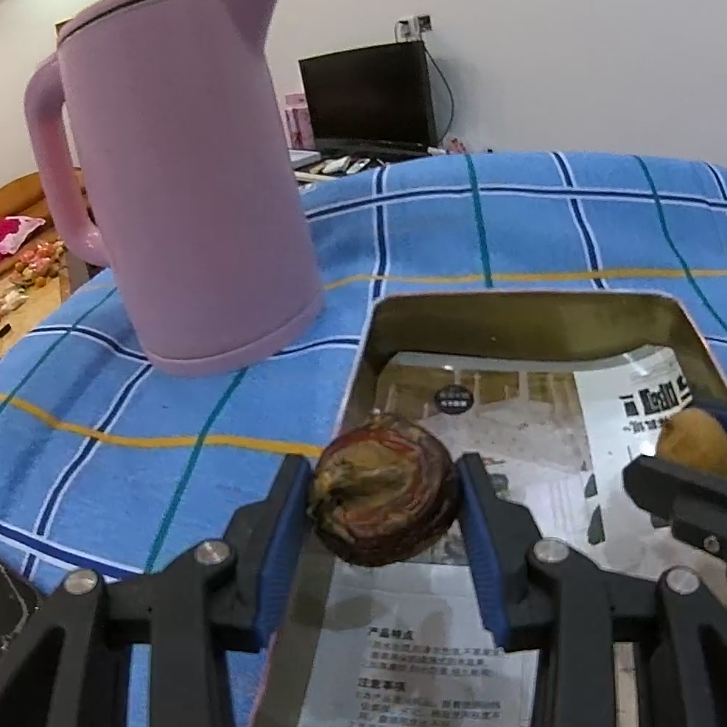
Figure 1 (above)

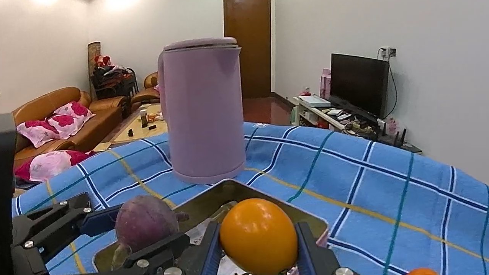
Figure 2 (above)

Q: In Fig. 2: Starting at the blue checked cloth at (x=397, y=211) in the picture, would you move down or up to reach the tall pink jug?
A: up
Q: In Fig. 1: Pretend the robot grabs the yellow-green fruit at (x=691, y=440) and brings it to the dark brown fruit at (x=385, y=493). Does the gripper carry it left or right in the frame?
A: left
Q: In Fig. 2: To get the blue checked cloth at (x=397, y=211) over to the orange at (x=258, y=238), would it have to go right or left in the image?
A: left
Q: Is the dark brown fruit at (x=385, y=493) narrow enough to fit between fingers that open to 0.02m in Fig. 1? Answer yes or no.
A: no
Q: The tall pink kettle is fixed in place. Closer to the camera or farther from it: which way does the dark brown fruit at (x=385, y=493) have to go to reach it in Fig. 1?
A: farther
